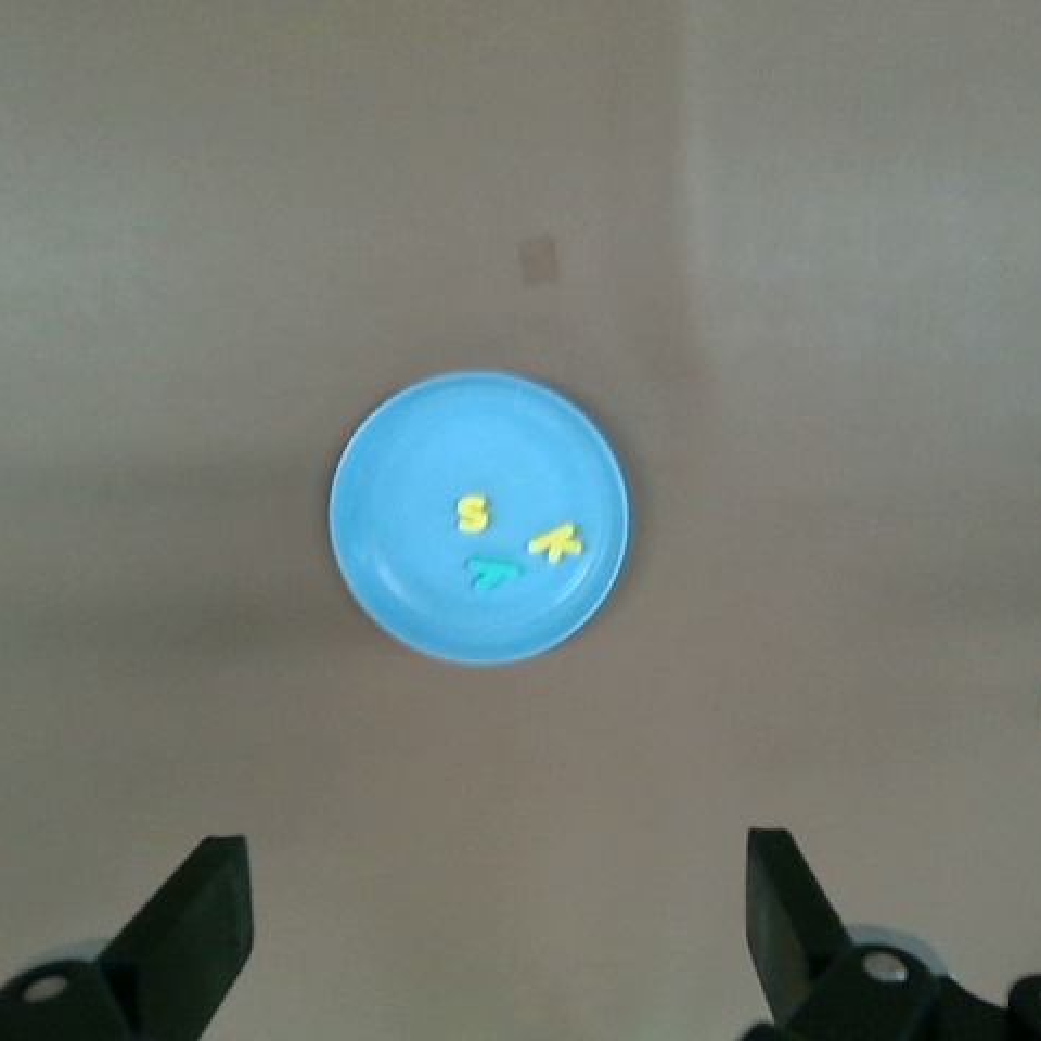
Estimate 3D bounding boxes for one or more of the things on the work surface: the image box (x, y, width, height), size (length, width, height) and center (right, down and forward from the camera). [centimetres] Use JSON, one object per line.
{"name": "blue plate", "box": [330, 371, 299, 293], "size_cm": [19.3, 19.3, 1.9], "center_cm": [-2.7, 0.0, 57.5]}

